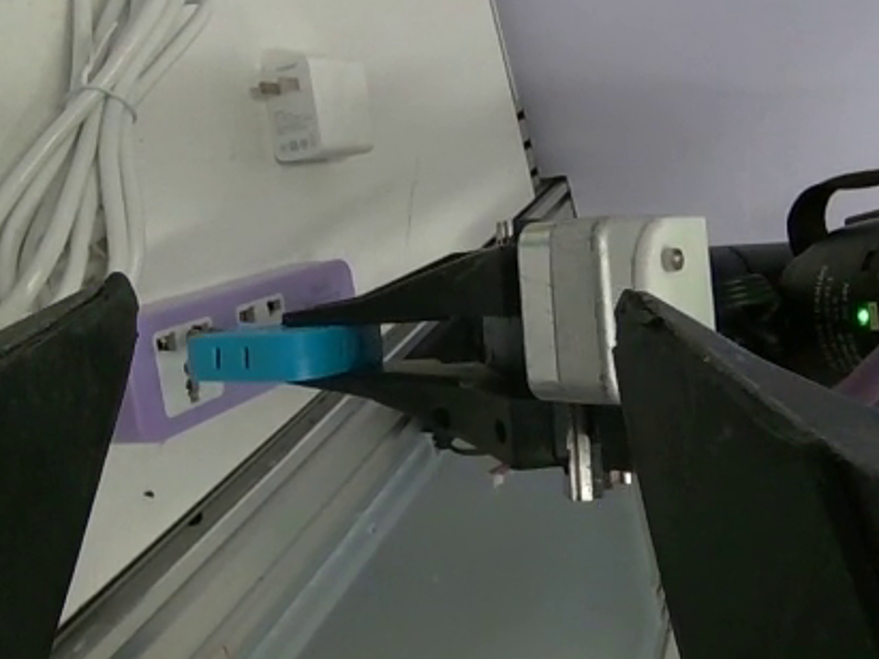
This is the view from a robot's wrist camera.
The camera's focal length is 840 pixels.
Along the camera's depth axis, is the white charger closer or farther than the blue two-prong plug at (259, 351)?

farther

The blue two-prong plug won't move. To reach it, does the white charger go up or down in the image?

down

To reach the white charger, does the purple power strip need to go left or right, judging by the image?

right

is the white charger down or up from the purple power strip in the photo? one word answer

up

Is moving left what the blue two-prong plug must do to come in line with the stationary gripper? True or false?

false

